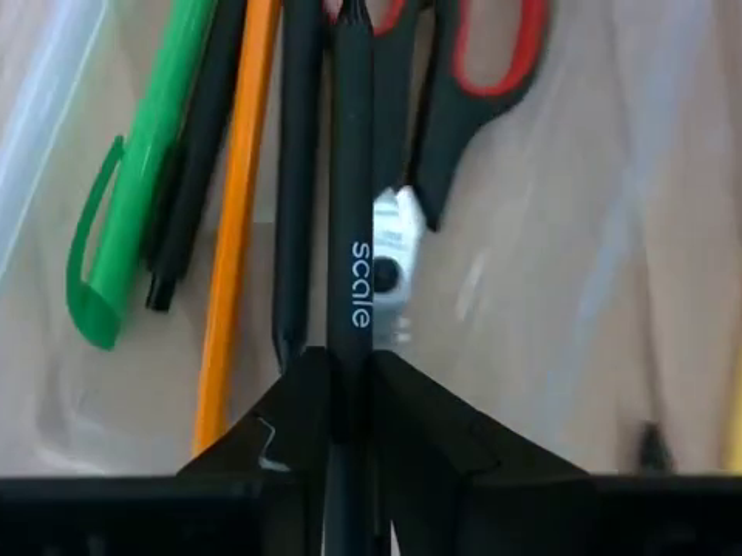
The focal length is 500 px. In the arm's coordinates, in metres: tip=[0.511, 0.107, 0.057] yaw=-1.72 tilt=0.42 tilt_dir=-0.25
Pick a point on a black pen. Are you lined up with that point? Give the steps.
Black pen: at (347, 331)
Going straight down, the gripper lands at: (350, 370)
Offset right in the image ≈ -0.001 m
Offset up in the image ≈ 0.009 m
Image right, in the arm's axes = (cos(yaw), sin(yaw)) = (cos(-1.72), sin(-1.72)) = (-0.149, -0.989)
Image up, in the arm's axes = (-sin(yaw), cos(yaw)) = (0.989, -0.149)
Move = offset right · image right + offset up · image up = -0.001 · (-0.149, -0.989) + 0.009 · (0.989, -0.149) = (0.009, 0.000) m
New position = tip + move = (0.511, 0.107) + (0.009, 0.000) = (0.520, 0.107) m
Length of the move = √(0.009² + 0.000²) = 0.009 m
Lined up (within 0.02 m)? 0.009 < 0.02, so yes
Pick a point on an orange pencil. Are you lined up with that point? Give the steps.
Orange pencil: at (231, 218)
Going straight down, the gripper lands at: (350, 370)
Offset right in the image ≈ -0.028 m
Offset up in the image ≈ 0.036 m
Image right, in the arm's axes = (cos(yaw), sin(yaw)) = (cos(-1.72), sin(-1.72)) = (-0.149, -0.989)
Image up, in the arm's axes = (-sin(yaw), cos(yaw)) = (0.989, -0.149)
Move = offset right · image right + offset up · image up = -0.028 · (-0.149, -0.989) + 0.036 · (0.989, -0.149) = (0.040, 0.022) m
New position = tip + move = (0.511, 0.107) + (0.040, 0.022) = (0.551, 0.129) m
Length of the move = √(0.040² + 0.022²) = 0.046 m
Lined up (within 0.02 m)? 0.046 ≥ 0.02, so no
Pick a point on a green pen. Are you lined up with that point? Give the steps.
Green pen: at (138, 172)
Going straight down, the gripper lands at: (350, 370)
Offset right in the image ≈ -0.052 m
Offset up in the image ≈ 0.049 m
Image right, in the arm's axes = (cos(yaw), sin(yaw)) = (cos(-1.72), sin(-1.72)) = (-0.149, -0.989)
Image up, in the arm's axes = (-sin(yaw), cos(yaw)) = (0.989, -0.149)
Move = offset right · image right + offset up · image up = -0.052 · (-0.149, -0.989) + 0.049 · (0.989, -0.149) = (0.056, 0.044) m
New position = tip + move = (0.511, 0.107) + (0.056, 0.044) = (0.567, 0.151) m
Length of the move = √(0.056² + 0.044²) = 0.071 m
Lined up (within 0.02 m)? 0.071 ≥ 0.02, so no
